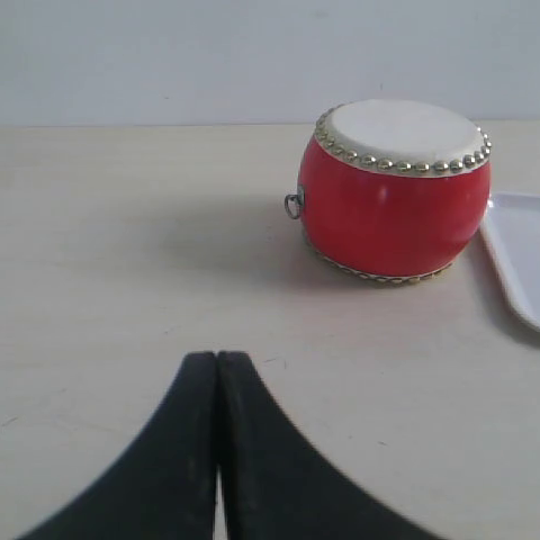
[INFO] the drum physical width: 5.2 inches
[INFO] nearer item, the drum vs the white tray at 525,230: the drum
